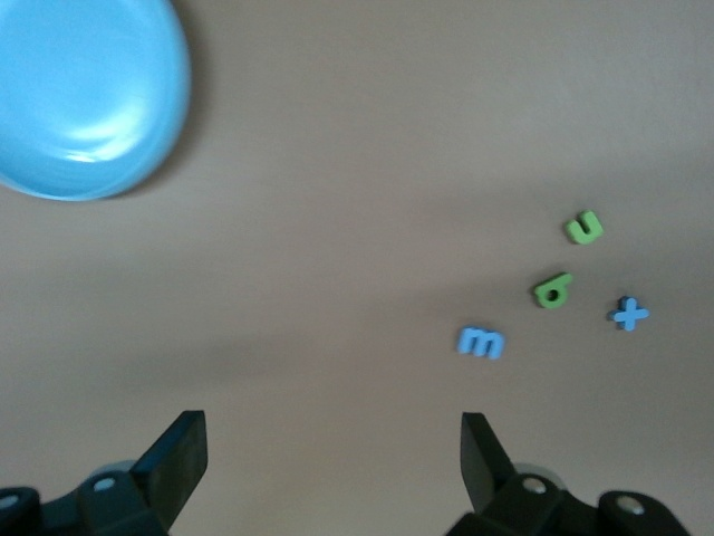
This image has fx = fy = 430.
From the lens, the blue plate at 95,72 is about 338 mm away.
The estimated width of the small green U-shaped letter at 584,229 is 27 mm.
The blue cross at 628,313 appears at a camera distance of 373 mm.
